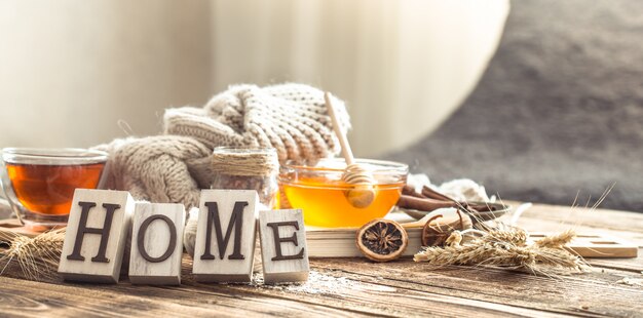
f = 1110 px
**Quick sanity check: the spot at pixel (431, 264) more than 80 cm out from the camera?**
Yes.

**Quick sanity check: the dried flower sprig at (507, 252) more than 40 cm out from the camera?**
Yes.

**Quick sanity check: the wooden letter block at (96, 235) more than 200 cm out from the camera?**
No.

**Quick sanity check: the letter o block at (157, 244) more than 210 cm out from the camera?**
No.

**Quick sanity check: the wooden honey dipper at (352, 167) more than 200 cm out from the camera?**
No.

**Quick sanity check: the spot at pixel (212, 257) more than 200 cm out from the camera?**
No.

